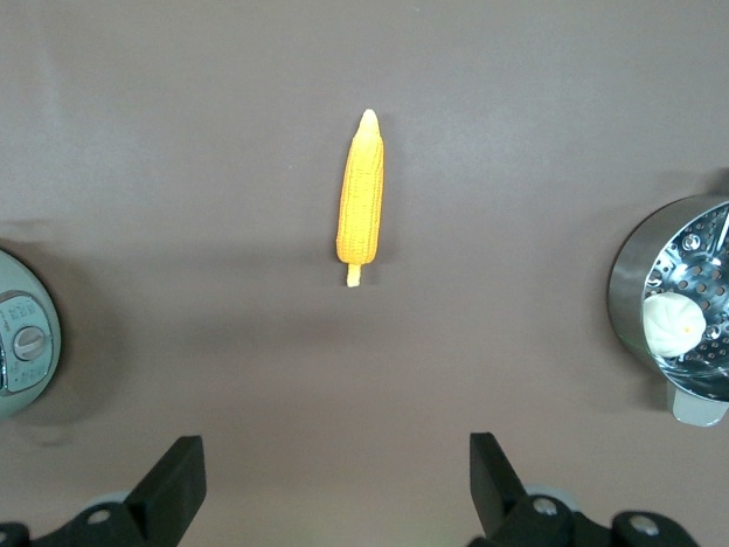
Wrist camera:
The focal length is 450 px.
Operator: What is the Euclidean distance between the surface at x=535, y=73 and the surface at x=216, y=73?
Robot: 38.2 cm
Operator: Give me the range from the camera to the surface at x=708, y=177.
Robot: 53.8 cm
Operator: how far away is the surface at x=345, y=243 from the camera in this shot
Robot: 53.4 cm
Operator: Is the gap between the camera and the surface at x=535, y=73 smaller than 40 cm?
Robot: no
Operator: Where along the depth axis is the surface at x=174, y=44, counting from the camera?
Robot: 54.6 cm
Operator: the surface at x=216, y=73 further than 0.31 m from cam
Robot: yes
